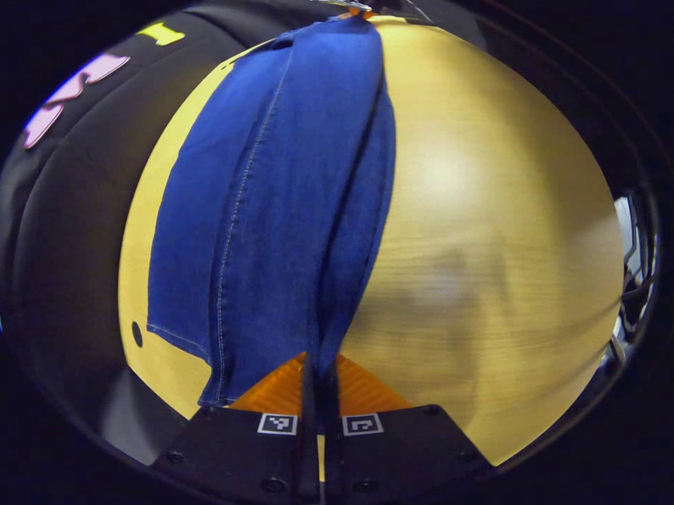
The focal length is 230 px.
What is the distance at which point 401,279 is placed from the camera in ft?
0.455

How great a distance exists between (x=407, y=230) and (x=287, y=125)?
0.525ft

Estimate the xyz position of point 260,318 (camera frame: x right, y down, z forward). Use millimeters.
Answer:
(-61, 59, 164)

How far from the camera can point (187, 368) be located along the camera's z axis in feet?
0.737

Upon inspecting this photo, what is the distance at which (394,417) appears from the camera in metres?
0.063

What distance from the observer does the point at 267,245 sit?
0.171 metres

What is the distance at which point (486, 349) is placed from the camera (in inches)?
4.38

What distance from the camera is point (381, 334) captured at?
13.7 cm

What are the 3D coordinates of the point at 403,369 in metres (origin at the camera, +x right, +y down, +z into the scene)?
(0.046, 0.088, 0.127)

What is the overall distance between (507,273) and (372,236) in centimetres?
9.7

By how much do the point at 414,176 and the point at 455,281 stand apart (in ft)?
0.281

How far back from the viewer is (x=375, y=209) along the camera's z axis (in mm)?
150

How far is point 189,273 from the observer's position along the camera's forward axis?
0.208 meters

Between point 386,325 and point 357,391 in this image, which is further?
point 386,325

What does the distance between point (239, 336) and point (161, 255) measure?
172 millimetres

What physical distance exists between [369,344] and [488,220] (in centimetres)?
12.3

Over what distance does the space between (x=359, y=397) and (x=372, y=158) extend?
0.173 meters

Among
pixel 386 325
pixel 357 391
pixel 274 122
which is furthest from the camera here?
pixel 274 122

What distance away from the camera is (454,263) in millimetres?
129

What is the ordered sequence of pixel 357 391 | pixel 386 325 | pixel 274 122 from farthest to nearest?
pixel 274 122 → pixel 386 325 → pixel 357 391

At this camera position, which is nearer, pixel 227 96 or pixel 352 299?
pixel 352 299

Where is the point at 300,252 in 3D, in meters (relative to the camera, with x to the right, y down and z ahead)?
(-0.027, 0.000, 0.161)

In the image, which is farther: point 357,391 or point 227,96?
point 227,96
